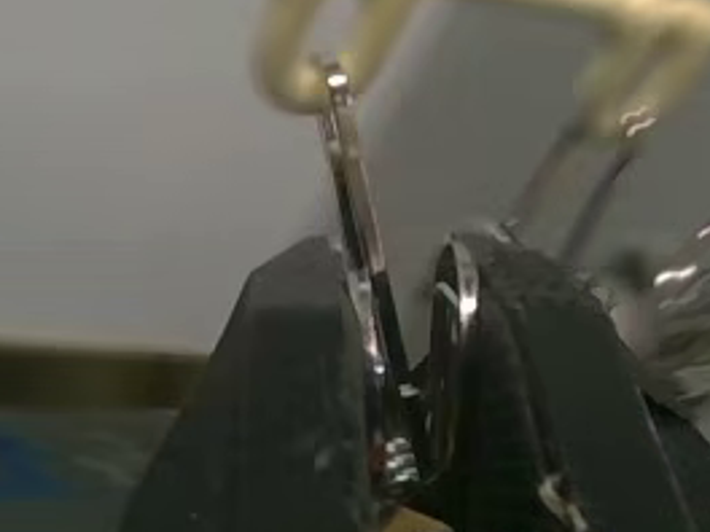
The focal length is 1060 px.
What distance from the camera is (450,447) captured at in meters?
0.089

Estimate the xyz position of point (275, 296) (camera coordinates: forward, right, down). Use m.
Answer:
(0.081, -0.006, 0.002)

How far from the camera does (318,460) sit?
0.218 feet

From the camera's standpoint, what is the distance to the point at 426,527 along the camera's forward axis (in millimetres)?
89

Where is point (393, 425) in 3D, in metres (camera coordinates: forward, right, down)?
(0.093, 0.003, 0.014)

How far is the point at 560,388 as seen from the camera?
0.074 m

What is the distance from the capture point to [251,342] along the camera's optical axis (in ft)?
0.251

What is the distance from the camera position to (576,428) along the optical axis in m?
0.071

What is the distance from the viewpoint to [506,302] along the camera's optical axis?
83 mm

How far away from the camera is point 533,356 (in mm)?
77

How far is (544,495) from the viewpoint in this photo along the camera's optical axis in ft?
0.222

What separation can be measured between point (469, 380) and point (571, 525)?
0.068 ft

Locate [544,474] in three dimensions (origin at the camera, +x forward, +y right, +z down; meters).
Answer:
(0.069, 0.012, 0.013)
